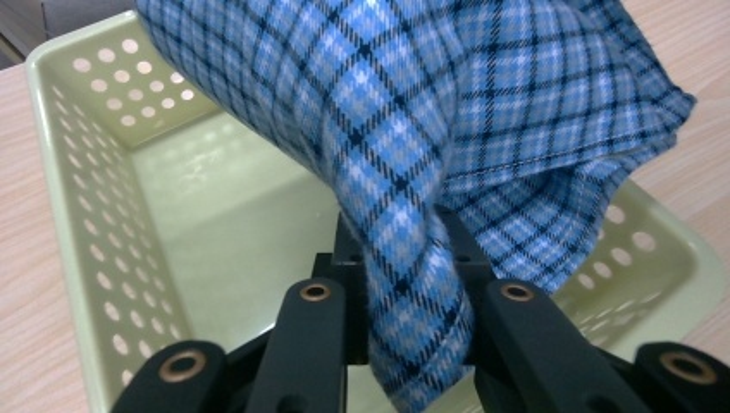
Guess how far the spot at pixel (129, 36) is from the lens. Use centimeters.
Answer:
I'd estimate 23 centimeters.
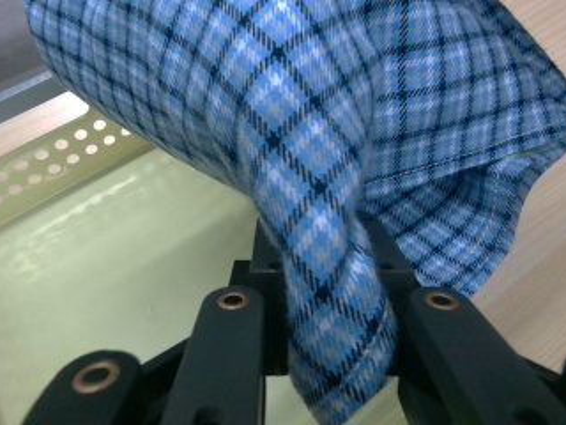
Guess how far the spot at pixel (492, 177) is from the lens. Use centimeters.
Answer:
I'd estimate 10 centimeters.
